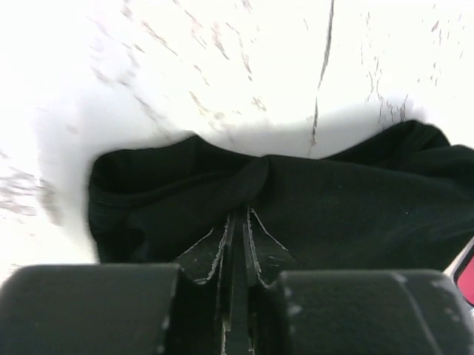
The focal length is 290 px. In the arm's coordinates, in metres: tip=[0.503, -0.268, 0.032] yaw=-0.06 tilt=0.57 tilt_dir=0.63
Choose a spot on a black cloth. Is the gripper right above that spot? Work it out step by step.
Black cloth: pixel (386, 203)
Where the gripper would land: (225, 199)
Error right in the picture ~ 0.087 m
Error up in the picture ~ -0.007 m
Picture right, in the arm's axes = (cos(yaw), sin(yaw)) = (cos(-0.06), sin(-0.06)) = (0.998, -0.060)
Picture up, in the arm's axes = (-sin(yaw), cos(yaw)) = (0.060, 0.998)
Move = error right * picture right + error up * picture up = 0.087 * (0.998, -0.060) + (-0.007) * (0.060, 0.998) = (0.086, -0.012) m
New position = tip + move = (0.503, -0.268) + (0.086, -0.012) = (0.589, -0.280) m
Length of the move = sqrt(0.086**2 + (-0.012)**2) = 0.087 m
Lined up (within 0.02 m)? 0.087 >= 0.02, so no
